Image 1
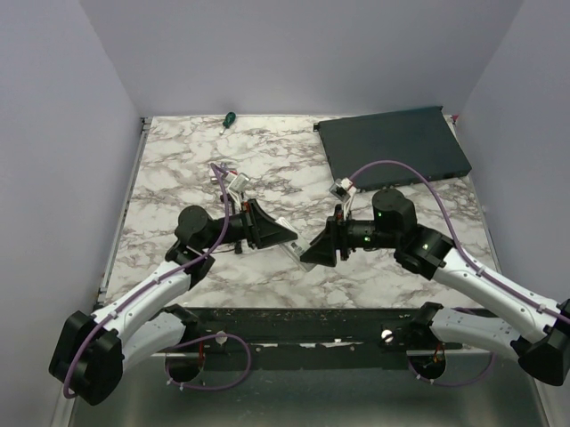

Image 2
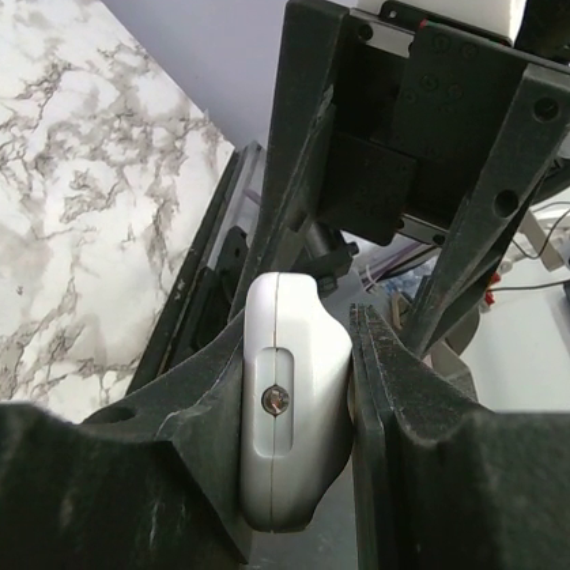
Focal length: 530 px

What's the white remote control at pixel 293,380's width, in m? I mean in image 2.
0.016 metres.
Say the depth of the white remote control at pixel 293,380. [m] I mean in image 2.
0.091 metres.
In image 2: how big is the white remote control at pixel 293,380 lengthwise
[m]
0.045 metres.
